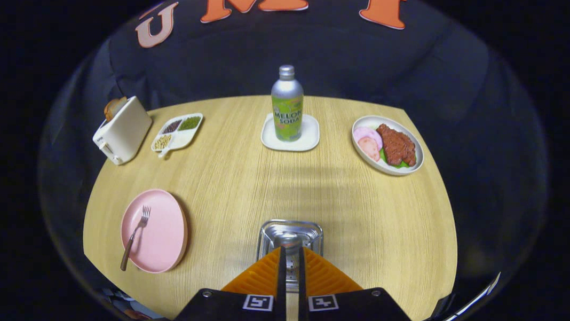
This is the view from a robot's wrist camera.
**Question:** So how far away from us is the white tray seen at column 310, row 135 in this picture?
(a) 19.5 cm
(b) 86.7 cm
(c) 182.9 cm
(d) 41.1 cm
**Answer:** (d)

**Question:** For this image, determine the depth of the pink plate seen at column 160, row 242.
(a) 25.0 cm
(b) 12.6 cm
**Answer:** (a)

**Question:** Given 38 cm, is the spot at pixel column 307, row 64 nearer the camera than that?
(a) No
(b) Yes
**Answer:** (a)

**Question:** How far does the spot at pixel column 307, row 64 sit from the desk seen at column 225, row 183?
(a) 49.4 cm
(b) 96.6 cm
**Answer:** (a)

